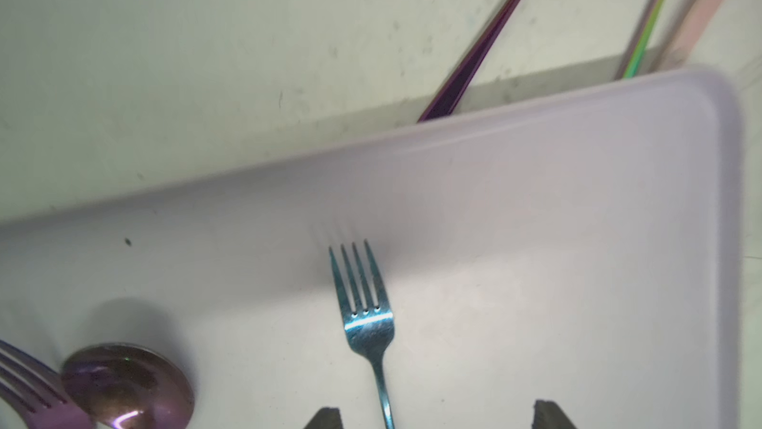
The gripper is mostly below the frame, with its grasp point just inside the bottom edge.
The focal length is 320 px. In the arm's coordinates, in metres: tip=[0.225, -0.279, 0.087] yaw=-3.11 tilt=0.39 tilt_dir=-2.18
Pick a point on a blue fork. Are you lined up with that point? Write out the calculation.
Blue fork: at (368, 321)
Going straight down, the gripper lands at: (383, 323)
Error right in the picture: about -0.007 m
Error up in the picture: about 0.001 m
Picture right, in the arm's axes = (cos(yaw), sin(yaw)) = (cos(-3.11), sin(-3.11)) = (-1.000, -0.032)
Picture up, in the arm's axes = (-sin(yaw), cos(yaw)) = (0.032, -1.000)
Move = error right * picture right + error up * picture up = -0.007 * (-1.000, -0.032) + 0.001 * (0.032, -1.000) = (0.007, -0.001) m
Goal = tip + move = (0.225, -0.279) + (0.007, -0.001) = (0.232, -0.280) m
Distance to move = sqrt(0.007^2 + (-0.001)^2) = 0.007 m
Lined up (within 0.02 m)? 0.007 < 0.02, so yes
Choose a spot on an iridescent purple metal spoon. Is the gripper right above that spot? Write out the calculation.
Iridescent purple metal spoon: at (120, 380)
Going straight down, the gripper lands at: (383, 323)
Error right in the picture: about -0.105 m
Error up in the picture: about -0.009 m
Picture right, in the arm's axes = (cos(yaw), sin(yaw)) = (cos(-3.11), sin(-3.11)) = (-1.000, -0.032)
Picture up, in the arm's axes = (-sin(yaw), cos(yaw)) = (0.032, -1.000)
Move = error right * picture right + error up * picture up = -0.105 * (-1.000, -0.032) + (-0.009) * (0.032, -1.000) = (0.105, 0.012) m
Goal = tip + move = (0.225, -0.279) + (0.105, 0.012) = (0.330, -0.267) m
Distance to move = sqrt(0.105^2 + 0.012^2) = 0.106 m
Lined up (within 0.02 m)? 0.106 >= 0.02, so no
